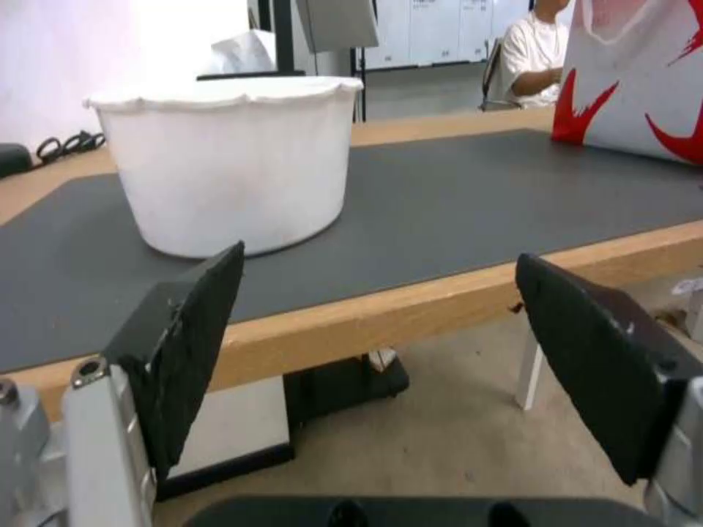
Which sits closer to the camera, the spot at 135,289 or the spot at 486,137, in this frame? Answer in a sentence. Comparing how far the spot at 135,289 and the spot at 486,137 are from the camera, the nearer is the spot at 135,289.
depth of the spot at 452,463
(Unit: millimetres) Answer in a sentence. In camera coordinates, the spot at 452,463 has a depth of 1103 mm.
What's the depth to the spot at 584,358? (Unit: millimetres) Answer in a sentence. Looking through the camera, the spot at 584,358 is about 92 mm away.
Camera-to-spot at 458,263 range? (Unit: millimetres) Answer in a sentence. The spot at 458,263 is at a depth of 274 mm.
